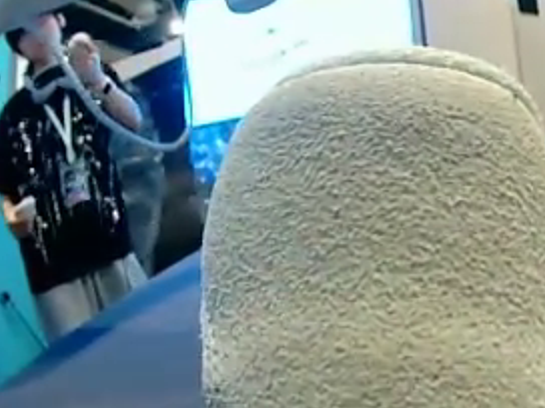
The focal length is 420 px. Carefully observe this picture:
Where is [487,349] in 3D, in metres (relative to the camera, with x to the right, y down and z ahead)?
(0.027, 0.018, 0.046)

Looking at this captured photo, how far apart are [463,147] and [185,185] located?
2303 mm

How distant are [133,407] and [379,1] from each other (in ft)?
6.305

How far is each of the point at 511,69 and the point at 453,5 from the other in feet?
1.617

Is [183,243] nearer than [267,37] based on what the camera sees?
No

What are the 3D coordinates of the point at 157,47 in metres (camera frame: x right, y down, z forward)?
(-0.798, -1.020, 2.544)

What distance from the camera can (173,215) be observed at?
2.300 metres

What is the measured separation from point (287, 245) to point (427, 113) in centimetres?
2.7

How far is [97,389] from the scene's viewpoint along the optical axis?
0.886 feet

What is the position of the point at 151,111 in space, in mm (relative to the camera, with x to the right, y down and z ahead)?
(-737, -563, 2399)

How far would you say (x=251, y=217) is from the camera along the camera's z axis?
0.063 m

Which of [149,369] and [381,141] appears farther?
[149,369]

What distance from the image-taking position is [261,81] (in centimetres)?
189.4

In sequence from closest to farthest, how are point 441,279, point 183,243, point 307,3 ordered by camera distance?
point 441,279, point 307,3, point 183,243

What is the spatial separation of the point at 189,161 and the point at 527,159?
2304mm

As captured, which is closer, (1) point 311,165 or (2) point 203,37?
(1) point 311,165

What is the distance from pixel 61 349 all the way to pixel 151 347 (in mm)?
129

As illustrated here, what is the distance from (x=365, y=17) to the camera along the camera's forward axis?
1772mm

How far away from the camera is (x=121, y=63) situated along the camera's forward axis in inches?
104.15

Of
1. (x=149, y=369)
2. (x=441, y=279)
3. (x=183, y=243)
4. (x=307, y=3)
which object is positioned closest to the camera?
(x=441, y=279)

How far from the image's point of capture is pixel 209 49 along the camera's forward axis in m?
1.925

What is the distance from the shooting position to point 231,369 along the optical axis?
5.9cm

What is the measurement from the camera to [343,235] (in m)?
0.056
